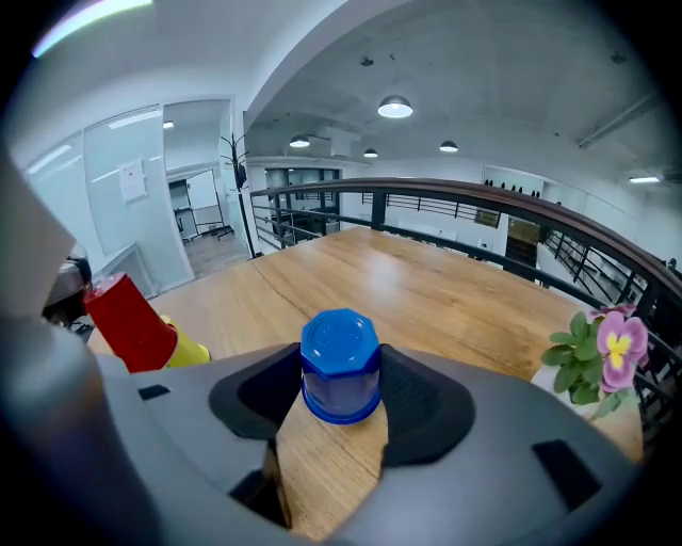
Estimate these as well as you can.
Along the camera's optical axis, how much farther is the point at (278, 167) than the point at (242, 249)? Measure in centimetres. Leave out the unit. Answer: 205
Please report the distance between the lens and the point at (476, 328). Measure in centimetres. Leave out the unit. Answer: 21
Compare the depth of the point at (469, 171) and the point at (243, 131); which is closer to the camera? Answer: point at (243, 131)
Tell me the distance from the camera to the point at (304, 247). Measure in centimetres. Leave out the unit. Answer: 50
